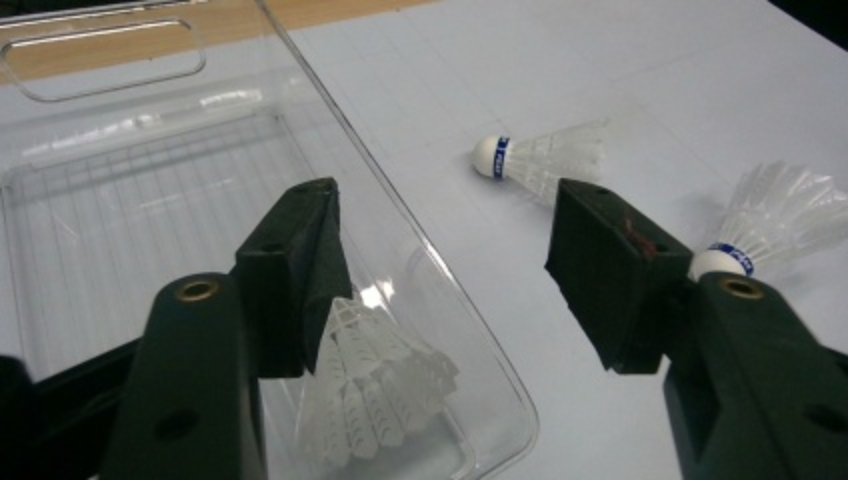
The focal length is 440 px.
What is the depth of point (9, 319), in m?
0.195
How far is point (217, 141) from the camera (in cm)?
26.8
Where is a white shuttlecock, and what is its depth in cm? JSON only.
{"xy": [785, 223], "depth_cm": 23.7}
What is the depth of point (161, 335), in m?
0.064
